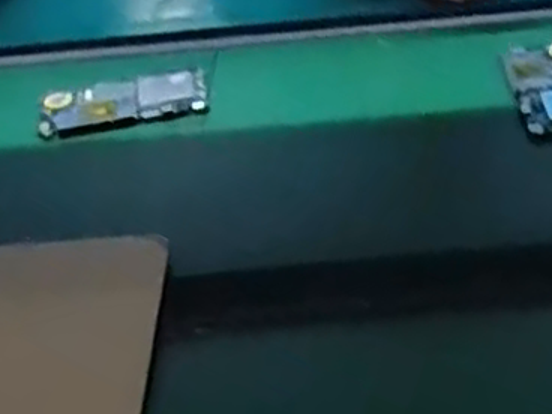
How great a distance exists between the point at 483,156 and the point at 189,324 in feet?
0.82

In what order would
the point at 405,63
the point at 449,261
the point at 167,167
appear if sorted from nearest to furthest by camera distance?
the point at 449,261, the point at 167,167, the point at 405,63

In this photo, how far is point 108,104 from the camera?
774mm

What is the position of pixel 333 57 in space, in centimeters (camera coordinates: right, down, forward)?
(4.5, -11.6, 80.2)

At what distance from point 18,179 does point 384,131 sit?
0.25 meters

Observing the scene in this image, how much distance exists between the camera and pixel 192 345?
0.55m

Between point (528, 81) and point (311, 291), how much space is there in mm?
268

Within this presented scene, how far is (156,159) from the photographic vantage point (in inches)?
25.72

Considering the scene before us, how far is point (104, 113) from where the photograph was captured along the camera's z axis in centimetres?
76.7

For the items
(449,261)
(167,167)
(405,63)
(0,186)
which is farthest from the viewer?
(405,63)

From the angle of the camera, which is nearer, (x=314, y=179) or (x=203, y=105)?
(x=314, y=179)

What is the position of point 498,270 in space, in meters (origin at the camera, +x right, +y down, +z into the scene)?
(0.123, 0.035, 0.560)

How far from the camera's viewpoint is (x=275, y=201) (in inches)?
26.46

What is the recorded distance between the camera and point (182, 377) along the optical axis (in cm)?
54.1

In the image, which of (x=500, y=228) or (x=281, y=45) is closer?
(x=500, y=228)

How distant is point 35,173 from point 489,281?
32.3 centimetres

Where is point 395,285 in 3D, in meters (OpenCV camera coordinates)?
(0.066, 0.043, 0.560)

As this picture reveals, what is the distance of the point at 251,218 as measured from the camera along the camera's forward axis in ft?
2.19

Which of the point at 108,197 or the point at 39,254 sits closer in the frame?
the point at 39,254

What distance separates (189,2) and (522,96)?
1.265ft

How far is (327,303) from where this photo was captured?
0.56 meters

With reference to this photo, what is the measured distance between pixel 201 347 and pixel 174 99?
0.888ft

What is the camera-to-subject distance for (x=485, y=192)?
27.36 inches
